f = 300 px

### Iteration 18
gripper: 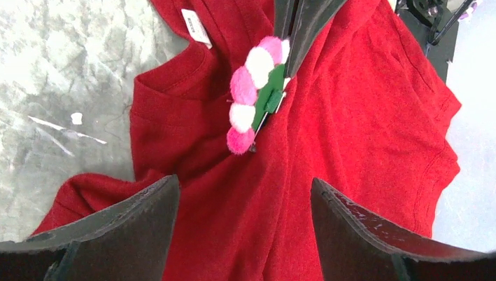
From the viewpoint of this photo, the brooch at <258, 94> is 158 mm away.
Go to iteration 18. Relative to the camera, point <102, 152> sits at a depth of 191 mm.

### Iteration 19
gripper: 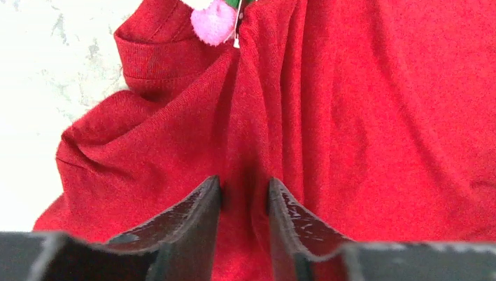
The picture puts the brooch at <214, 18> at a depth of 113 mm.

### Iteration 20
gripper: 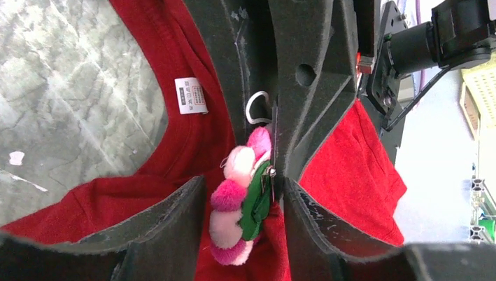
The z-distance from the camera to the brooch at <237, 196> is 125 mm.
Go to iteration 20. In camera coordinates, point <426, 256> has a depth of 32 mm.

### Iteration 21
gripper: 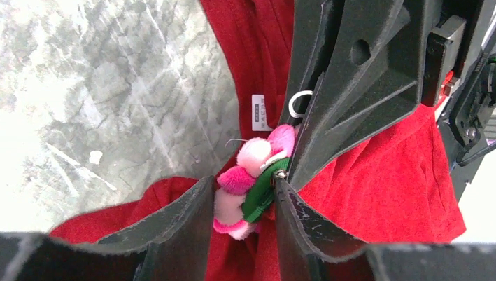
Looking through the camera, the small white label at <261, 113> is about 211 mm away.
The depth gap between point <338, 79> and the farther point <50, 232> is 40 mm.
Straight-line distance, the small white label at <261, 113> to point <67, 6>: 125 mm.
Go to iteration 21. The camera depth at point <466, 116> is 359 mm.
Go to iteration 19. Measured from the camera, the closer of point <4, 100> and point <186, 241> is point <186, 241>.

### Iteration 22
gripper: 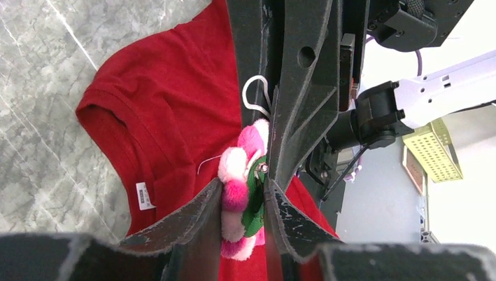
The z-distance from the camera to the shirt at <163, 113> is 311 mm.
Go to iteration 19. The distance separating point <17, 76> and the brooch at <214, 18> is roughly 130 mm.
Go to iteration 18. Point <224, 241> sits 180 mm from the camera.
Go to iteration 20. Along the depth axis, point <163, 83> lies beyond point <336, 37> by 89 mm.
